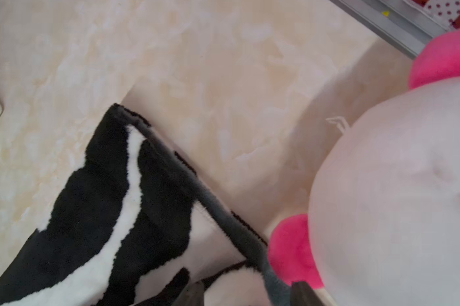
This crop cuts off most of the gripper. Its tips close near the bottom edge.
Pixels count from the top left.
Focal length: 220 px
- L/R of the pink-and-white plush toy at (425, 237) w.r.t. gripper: right
